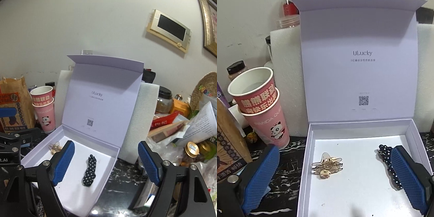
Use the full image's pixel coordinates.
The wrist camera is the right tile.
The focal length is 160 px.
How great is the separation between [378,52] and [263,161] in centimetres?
26.0

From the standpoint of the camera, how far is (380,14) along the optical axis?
0.241 metres

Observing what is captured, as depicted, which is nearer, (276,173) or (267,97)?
(267,97)

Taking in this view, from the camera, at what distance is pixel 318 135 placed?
0.352 metres

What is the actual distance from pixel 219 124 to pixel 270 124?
99mm

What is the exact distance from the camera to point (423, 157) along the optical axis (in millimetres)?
246

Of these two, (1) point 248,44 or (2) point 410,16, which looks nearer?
(2) point 410,16

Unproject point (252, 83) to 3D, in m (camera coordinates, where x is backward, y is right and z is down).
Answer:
(-0.290, -0.147, -0.048)

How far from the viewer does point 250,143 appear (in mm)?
375

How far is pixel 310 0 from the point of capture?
210 mm

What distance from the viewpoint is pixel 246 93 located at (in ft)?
0.740

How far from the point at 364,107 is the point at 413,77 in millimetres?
118

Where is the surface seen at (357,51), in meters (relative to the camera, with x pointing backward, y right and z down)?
(-0.270, 0.058, -0.104)

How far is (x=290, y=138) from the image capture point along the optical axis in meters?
0.380

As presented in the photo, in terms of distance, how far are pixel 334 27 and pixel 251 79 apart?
188mm

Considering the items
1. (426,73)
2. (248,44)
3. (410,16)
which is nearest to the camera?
(410,16)

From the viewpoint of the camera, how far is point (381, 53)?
266 mm
